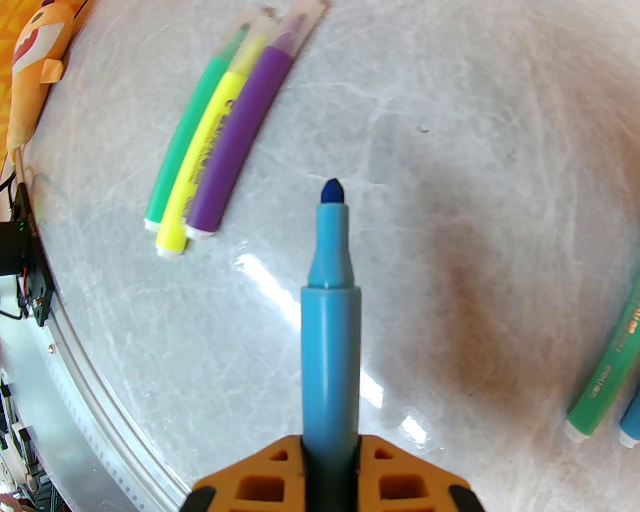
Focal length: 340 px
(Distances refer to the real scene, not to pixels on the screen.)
[INFO] straight-line distance the spot at pixel column 46, row 253 to the spot at pixel column 378, row 393: 32.7 centimeters
[INFO] deeper object, the spot at pixel column 438, row 446 vs the spot at pixel column 84, row 154: the spot at pixel column 84, row 154
[INFO] further back: the spot at pixel column 378, row 393 or the spot at pixel column 220, row 408: the spot at pixel column 220, row 408
[INFO] estimated depth of the spot at pixel column 381, row 46: 12.1 centimeters
[INFO] direct distance the spot at pixel column 308, row 336–the spot at pixel column 220, row 408: 11.7 centimeters
